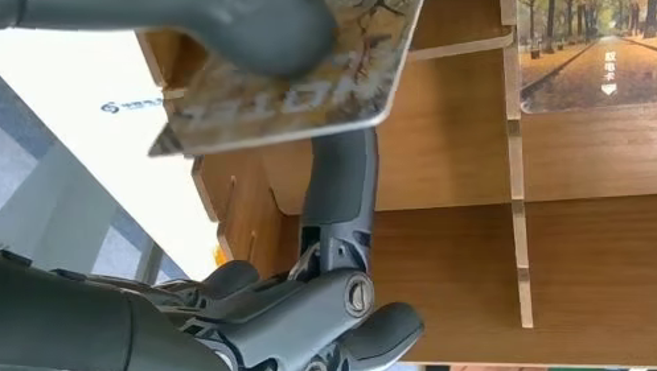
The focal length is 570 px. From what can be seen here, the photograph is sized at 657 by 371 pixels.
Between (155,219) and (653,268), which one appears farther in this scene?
(155,219)

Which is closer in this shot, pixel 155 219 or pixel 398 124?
pixel 398 124

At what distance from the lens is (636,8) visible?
178 millimetres

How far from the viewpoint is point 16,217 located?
124.1 cm

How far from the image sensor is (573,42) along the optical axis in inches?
7.43

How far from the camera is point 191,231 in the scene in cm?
44.6

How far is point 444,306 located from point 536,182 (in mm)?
62

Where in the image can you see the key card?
(350, 75)

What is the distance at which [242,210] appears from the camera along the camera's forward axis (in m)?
0.216

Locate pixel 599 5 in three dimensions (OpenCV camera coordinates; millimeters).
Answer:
(83, -55, 178)

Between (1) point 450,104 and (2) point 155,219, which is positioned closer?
(1) point 450,104

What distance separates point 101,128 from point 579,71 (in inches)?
10.62

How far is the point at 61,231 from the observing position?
1.254 meters

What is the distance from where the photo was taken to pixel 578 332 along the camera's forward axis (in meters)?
0.215

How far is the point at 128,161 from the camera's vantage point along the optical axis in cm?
37.1

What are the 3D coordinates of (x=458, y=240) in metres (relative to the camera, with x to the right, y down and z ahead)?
(0.055, 0.024, 0.246)

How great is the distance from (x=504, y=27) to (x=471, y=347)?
129mm

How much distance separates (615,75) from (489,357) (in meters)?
0.110
